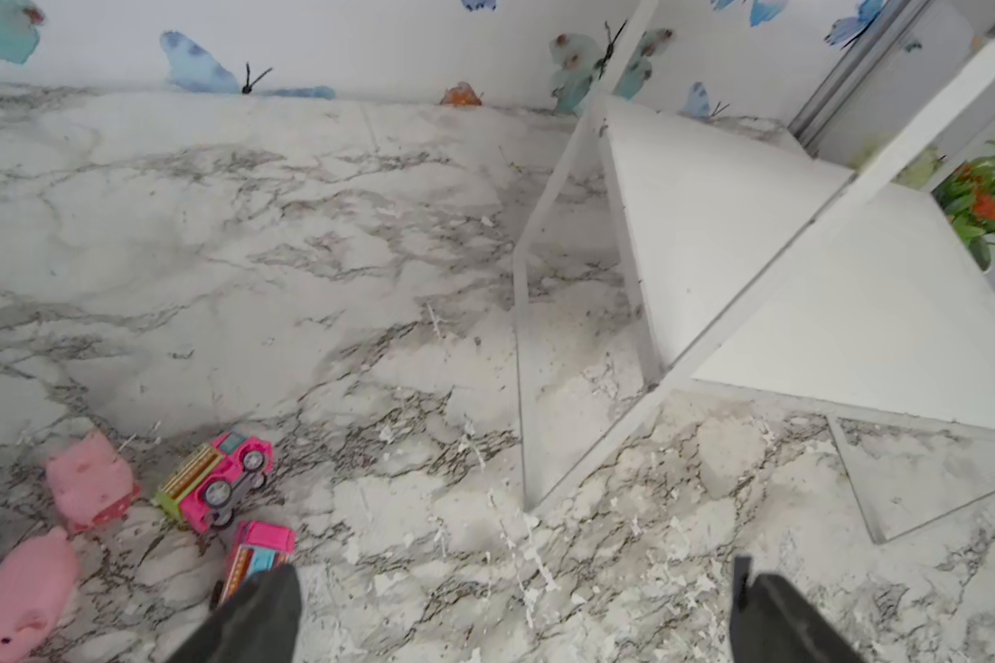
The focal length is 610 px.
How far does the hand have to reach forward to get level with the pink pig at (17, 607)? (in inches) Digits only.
4.0
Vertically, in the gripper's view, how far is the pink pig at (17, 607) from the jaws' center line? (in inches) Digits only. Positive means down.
5.9
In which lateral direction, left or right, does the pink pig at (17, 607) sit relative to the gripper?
left
